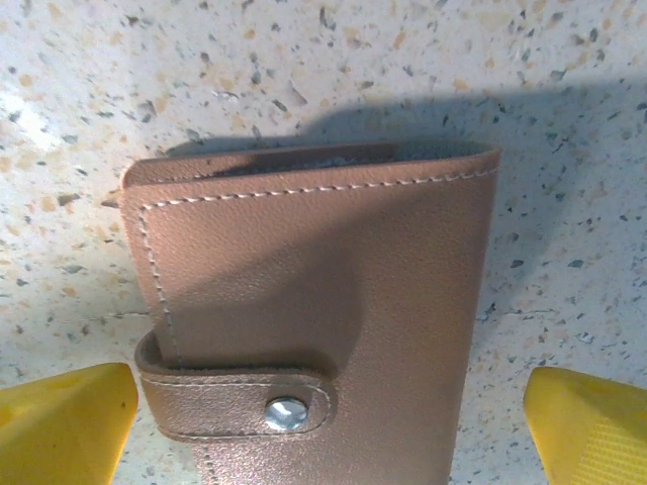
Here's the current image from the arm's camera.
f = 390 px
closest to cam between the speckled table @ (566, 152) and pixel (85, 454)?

pixel (85, 454)

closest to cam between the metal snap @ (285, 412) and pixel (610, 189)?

metal snap @ (285, 412)

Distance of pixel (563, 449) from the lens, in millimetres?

79

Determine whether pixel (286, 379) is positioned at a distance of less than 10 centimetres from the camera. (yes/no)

Yes

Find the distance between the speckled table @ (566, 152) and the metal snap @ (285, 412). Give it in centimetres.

9.0

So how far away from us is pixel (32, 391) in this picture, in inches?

2.9

